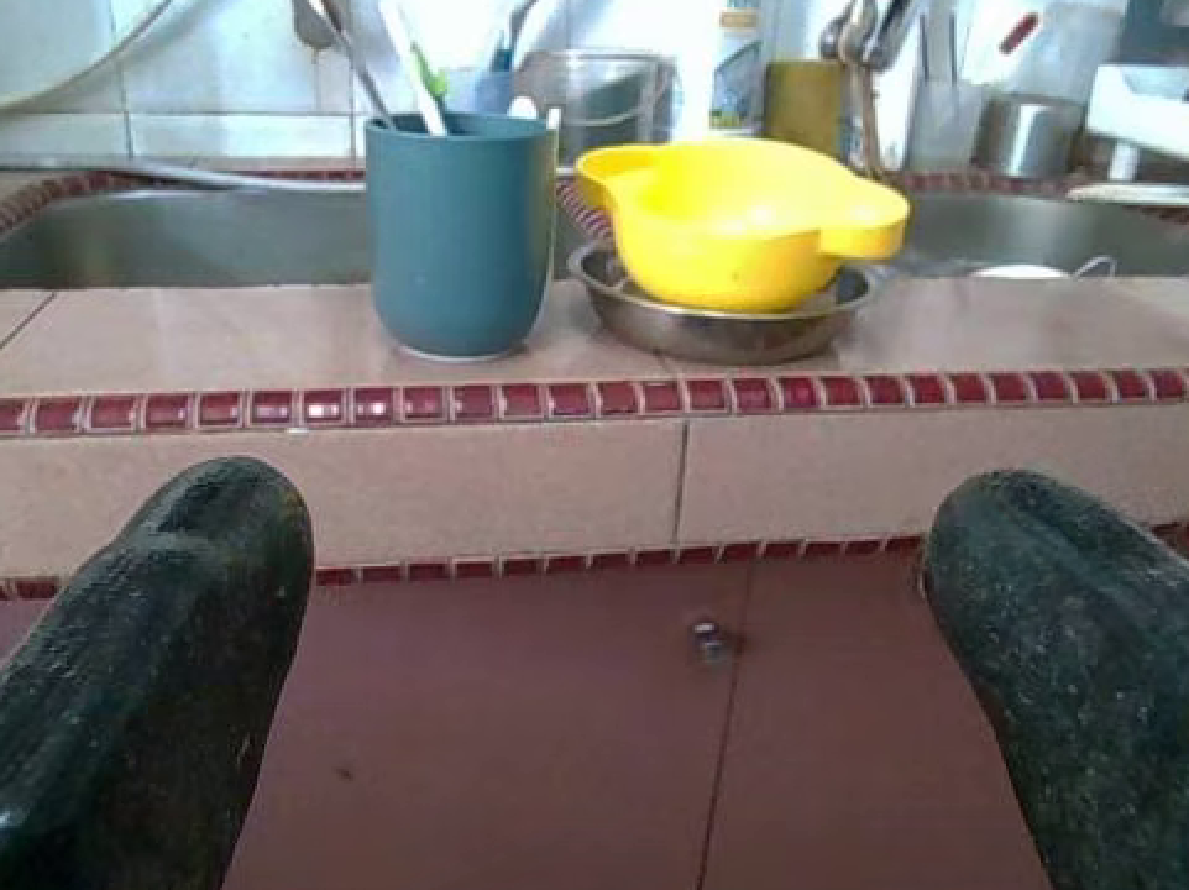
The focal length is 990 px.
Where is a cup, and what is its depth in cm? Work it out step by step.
Location: (463, 233)
Edge pixels: (369, 233), (554, 233)
Size in pixels = 554 - 369 = 185 px
Actual size ≈ 7.6 cm
Distance from the camera = focal length × actual size / size in pixels = 990 × 7.6 / 185 = 40.7 cm
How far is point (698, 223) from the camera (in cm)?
47.7
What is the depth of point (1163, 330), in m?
0.49
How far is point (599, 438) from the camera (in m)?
0.40
